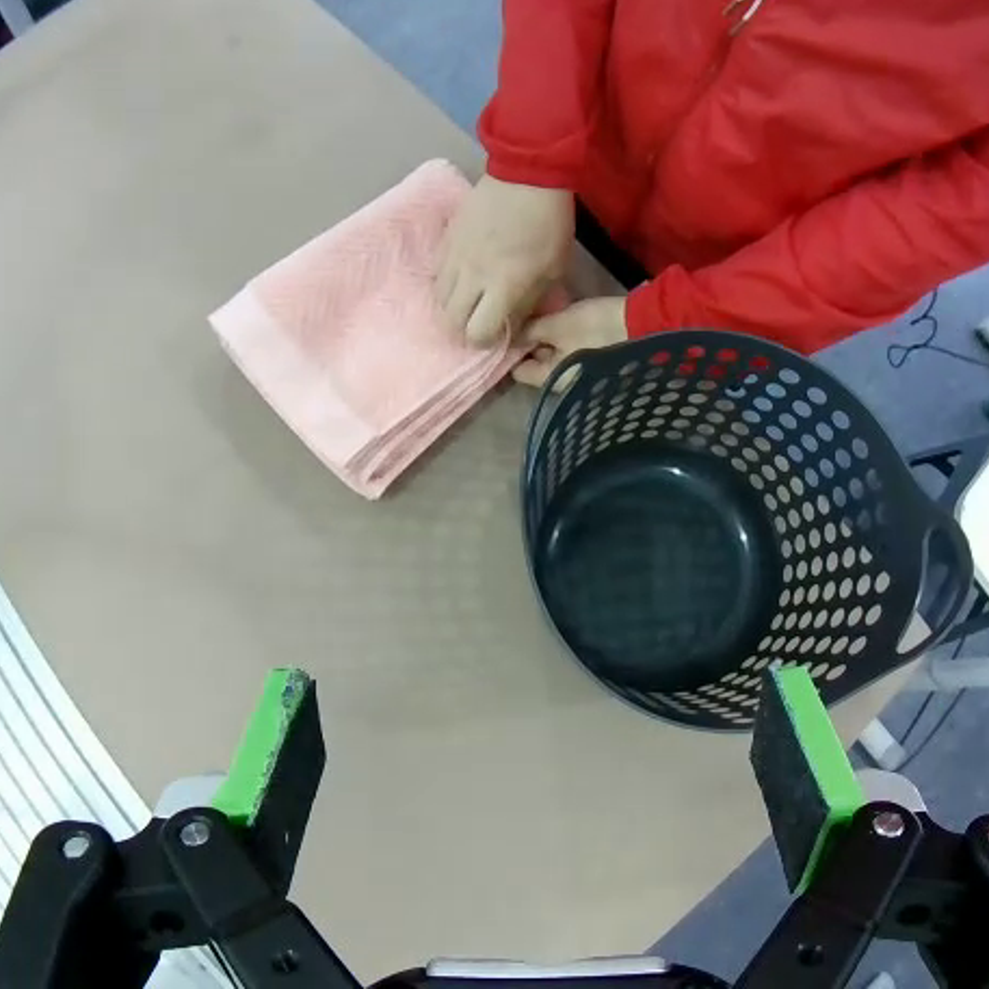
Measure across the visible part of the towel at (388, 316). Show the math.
Physical size ~ 18.9 cm
Opposite edges: (319, 236), (469, 410)
Size in pixels = sqrt((469 - 319)**2 + (410 - 236)**2) = 230 px
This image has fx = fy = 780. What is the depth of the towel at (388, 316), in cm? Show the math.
Depth = focal length * physical size / size in pixels = 780 * 18.9 / 230 = 64.1 cm
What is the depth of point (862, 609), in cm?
47.7
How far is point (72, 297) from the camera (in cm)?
65.3
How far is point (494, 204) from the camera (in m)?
0.56
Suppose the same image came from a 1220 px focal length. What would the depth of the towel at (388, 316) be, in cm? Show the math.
Depth = focal length * physical size / size in pixels = 1220 * 18.9 / 230 = 100.3 cm
